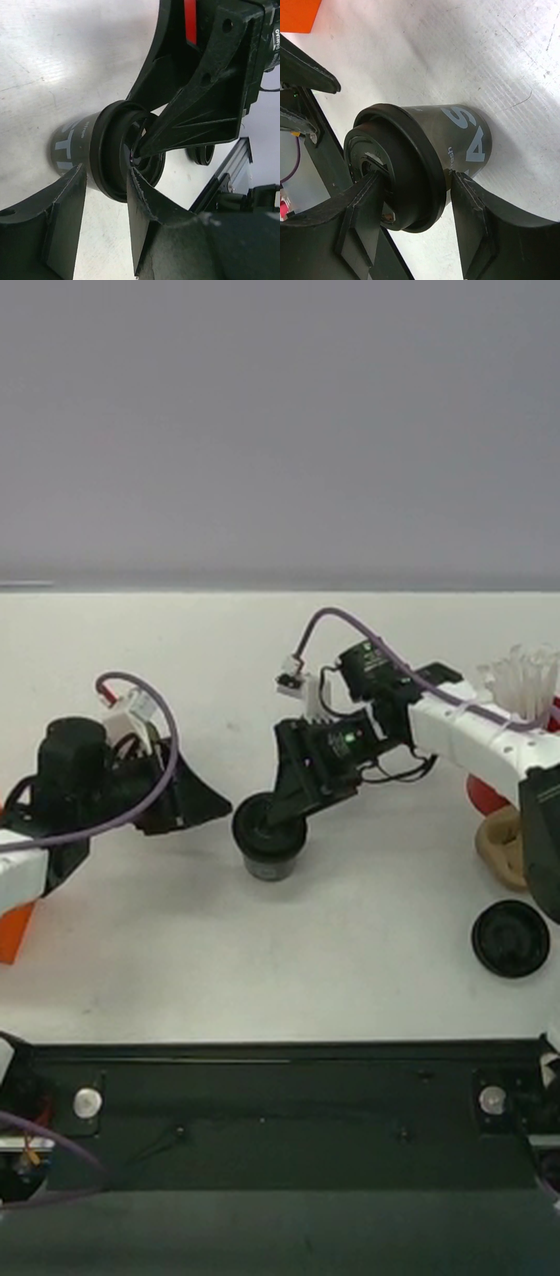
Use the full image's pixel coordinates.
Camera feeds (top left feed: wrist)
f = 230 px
[request] which way to nudge the arm for the cup at 76,139, left or right
[reply] left
[request] What is the forward (approach-axis) distance from the jaw tips to the cup at 76,139? Roughly is fine. Write numbers in words.
[reply] five centimetres
